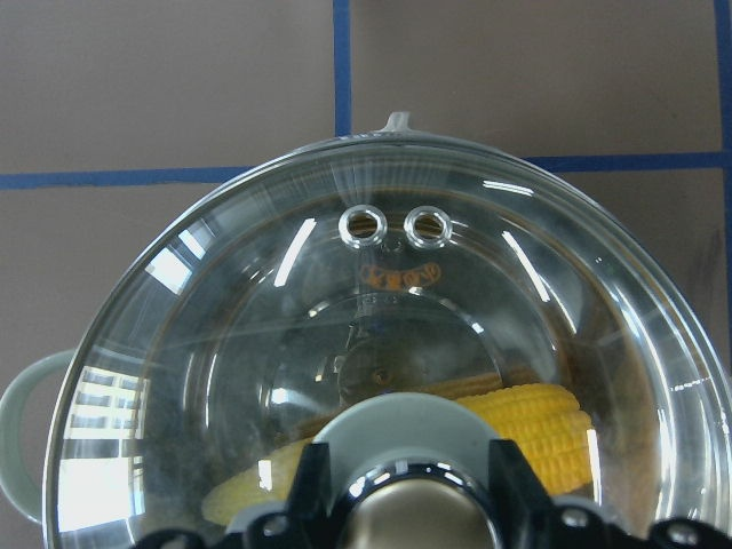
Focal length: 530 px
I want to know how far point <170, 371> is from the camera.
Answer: approx. 9.0 inches
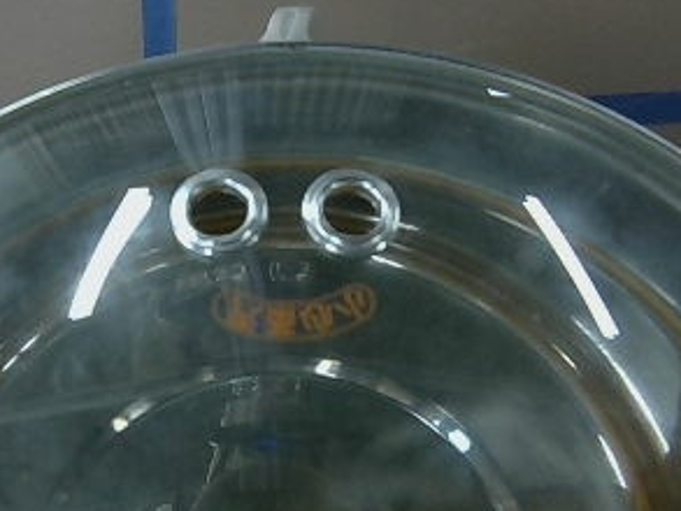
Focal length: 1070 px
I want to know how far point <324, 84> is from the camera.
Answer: approx. 7.7 inches
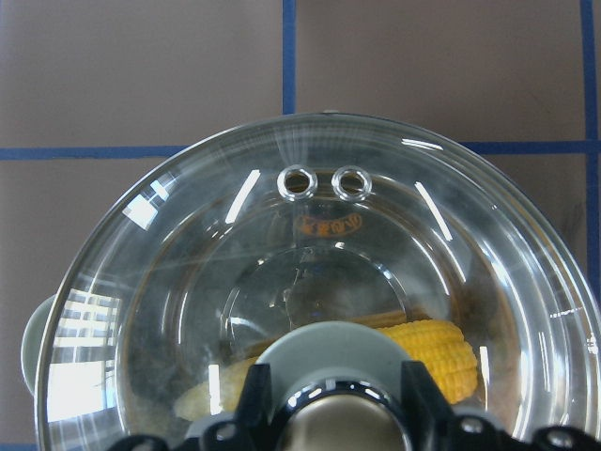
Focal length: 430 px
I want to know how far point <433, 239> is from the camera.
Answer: approx. 10.0 inches
